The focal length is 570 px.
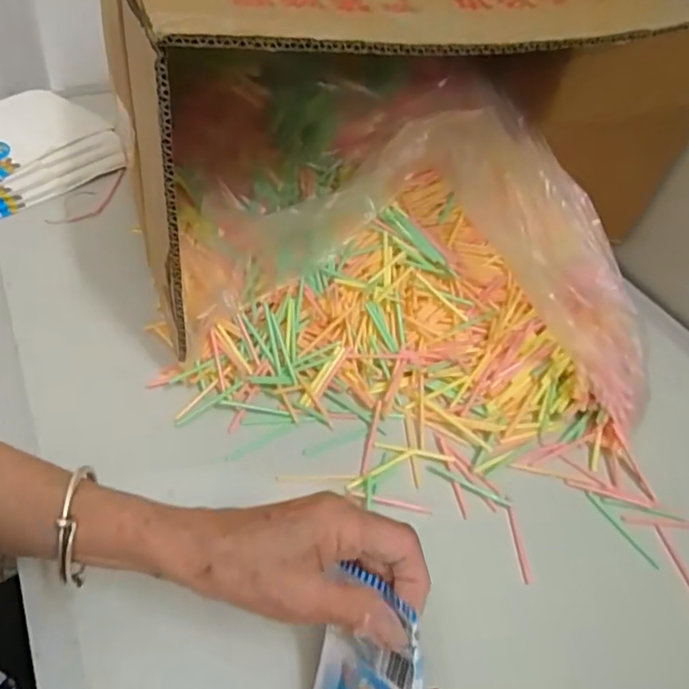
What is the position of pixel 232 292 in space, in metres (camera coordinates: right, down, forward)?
(-0.096, -0.045, 0.472)

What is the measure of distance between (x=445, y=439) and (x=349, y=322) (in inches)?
4.91

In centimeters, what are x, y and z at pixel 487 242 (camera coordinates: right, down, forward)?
(14.1, -10.4, 57.6)

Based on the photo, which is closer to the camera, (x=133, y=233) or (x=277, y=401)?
(x=277, y=401)

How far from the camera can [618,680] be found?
448 mm

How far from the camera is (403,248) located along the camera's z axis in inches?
21.21

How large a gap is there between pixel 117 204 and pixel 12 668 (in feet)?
1.40

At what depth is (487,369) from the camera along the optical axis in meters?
0.52

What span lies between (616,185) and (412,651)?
49.6cm

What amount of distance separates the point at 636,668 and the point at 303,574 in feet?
0.96

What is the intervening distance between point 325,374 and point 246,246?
0.13 m

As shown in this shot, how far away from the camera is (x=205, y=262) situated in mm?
479

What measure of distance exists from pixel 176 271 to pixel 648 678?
42.8 cm

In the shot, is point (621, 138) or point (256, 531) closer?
point (256, 531)

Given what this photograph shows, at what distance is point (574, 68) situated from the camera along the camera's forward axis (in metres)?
0.52

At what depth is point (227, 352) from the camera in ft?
1.56

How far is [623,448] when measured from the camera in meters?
0.50

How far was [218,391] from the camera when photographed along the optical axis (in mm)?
466

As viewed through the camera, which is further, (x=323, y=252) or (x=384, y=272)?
(x=384, y=272)

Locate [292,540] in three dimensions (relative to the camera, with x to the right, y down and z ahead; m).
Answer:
(-0.027, 0.094, 0.290)

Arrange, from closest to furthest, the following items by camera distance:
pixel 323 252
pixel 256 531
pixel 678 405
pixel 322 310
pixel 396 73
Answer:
pixel 256 531
pixel 323 252
pixel 322 310
pixel 396 73
pixel 678 405

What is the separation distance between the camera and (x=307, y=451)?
458 millimetres

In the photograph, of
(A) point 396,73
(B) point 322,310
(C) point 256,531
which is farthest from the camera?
(A) point 396,73
